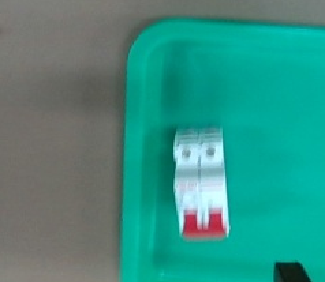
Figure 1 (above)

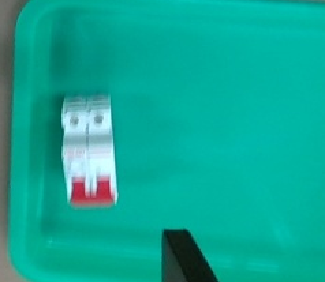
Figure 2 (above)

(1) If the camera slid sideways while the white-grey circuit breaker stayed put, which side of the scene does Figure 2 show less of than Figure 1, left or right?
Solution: left
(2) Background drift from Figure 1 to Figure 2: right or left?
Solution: left
